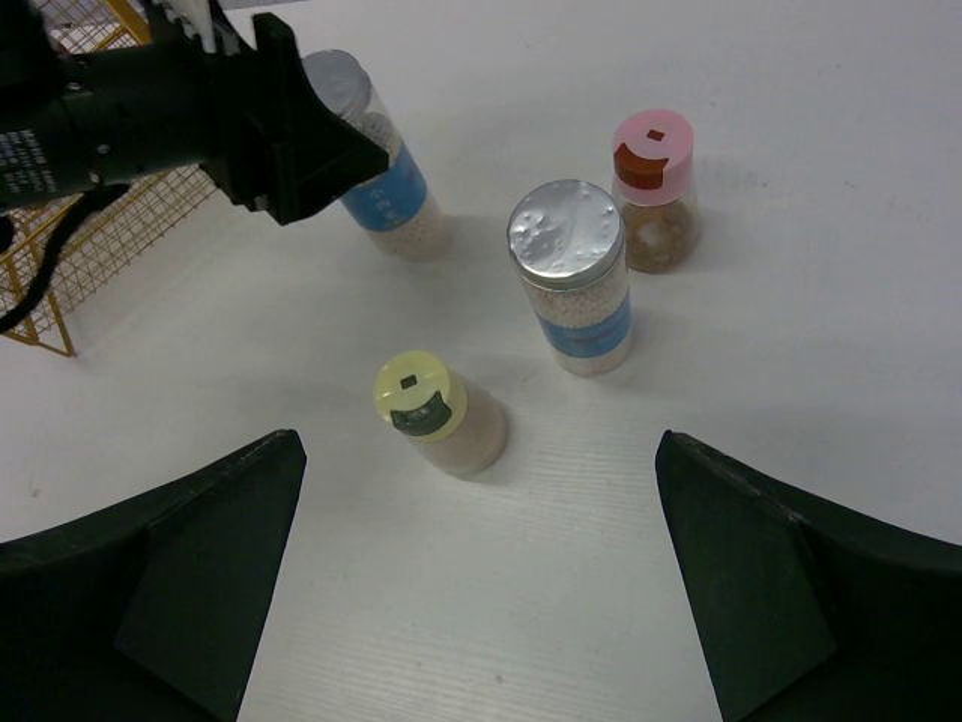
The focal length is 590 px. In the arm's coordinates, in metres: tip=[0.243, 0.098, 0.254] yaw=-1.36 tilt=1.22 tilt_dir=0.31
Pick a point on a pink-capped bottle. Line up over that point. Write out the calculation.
Pink-capped bottle: pixel (653, 191)
Where the gripper would land: (588, 525)
Offset right in the picture ≈ 0.059 m
Offset up in the picture ≈ 0.183 m
Picture right, in the arm's axes = (cos(yaw), sin(yaw)) = (cos(-1.36), sin(-1.36)) = (0.209, -0.978)
Picture up, in the arm's axes = (-sin(yaw), cos(yaw)) = (0.978, 0.209)
Move = offset right × picture right + offset up × picture up = 0.059 × (0.209, -0.978) + 0.183 × (0.978, 0.209) = (0.191, -0.019) m
Target = tip + move = (0.243, 0.098) + (0.191, -0.019) = (0.434, 0.079) m
Distance to move = √(0.191² + (-0.019)²) = 0.192 m
Lined up before the move (within 0.02 m)? 0.192 ≥ 0.02, so no
